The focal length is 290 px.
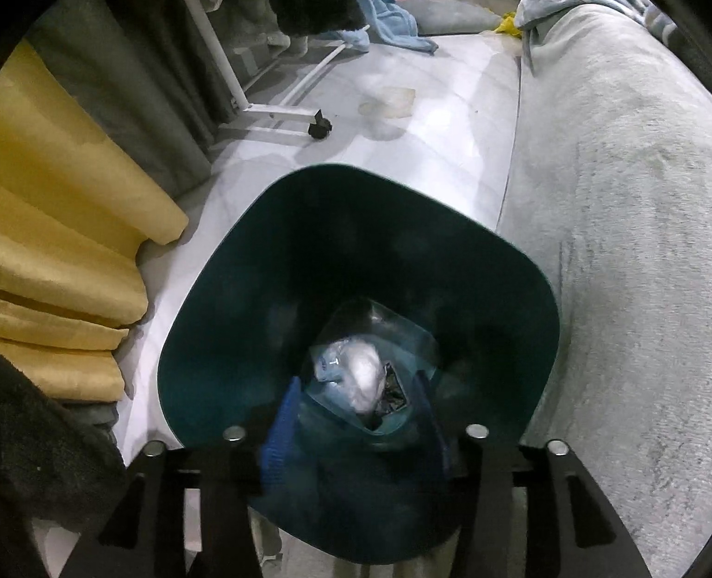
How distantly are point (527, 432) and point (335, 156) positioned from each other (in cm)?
56.4

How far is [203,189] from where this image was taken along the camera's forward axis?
55.2 cm

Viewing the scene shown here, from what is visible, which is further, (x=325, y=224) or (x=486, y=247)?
(x=325, y=224)

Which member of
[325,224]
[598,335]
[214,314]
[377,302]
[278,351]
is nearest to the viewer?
[598,335]

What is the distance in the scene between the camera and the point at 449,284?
0.843 feet

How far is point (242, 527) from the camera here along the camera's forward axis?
0.040 m

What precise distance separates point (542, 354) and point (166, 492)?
0.192m

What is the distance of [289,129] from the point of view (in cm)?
57.6

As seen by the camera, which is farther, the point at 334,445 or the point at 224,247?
the point at 334,445

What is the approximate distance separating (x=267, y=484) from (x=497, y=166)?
2.083ft

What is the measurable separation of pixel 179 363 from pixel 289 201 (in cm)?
14.5

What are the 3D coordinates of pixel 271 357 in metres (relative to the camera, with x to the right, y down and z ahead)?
(-0.101, 0.081, 0.321)

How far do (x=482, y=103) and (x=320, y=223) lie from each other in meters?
0.646

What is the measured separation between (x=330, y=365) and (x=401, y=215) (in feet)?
0.877

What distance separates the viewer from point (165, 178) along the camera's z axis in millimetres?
467

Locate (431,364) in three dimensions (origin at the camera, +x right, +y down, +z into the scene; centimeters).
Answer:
(11.3, 11.2, 40.4)

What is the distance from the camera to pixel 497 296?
0.206 meters

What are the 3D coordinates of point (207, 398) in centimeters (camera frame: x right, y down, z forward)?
(-12.1, 8.8, 19.6)

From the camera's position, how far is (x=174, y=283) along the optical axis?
498mm

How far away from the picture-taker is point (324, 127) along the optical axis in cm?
53.2

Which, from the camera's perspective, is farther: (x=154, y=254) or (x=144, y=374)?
(x=154, y=254)

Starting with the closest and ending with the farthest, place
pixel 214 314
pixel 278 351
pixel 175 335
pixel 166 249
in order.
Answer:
1. pixel 175 335
2. pixel 214 314
3. pixel 278 351
4. pixel 166 249

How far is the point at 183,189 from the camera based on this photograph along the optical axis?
0.531 metres
